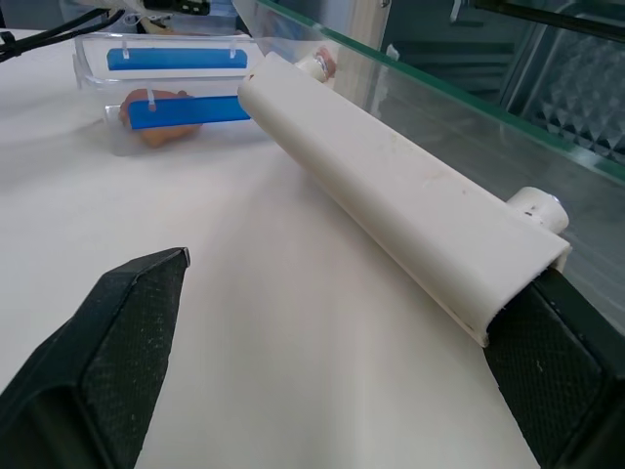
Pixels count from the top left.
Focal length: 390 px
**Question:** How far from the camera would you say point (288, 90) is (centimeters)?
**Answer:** 13.5 centimeters

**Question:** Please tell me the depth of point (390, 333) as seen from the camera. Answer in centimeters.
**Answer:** 22.0 centimeters

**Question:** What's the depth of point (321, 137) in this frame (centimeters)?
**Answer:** 11.5 centimeters

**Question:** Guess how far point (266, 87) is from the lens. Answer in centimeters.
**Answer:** 13.9 centimeters

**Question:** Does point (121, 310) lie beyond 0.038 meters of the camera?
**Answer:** yes

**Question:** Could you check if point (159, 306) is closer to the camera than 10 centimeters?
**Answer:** yes

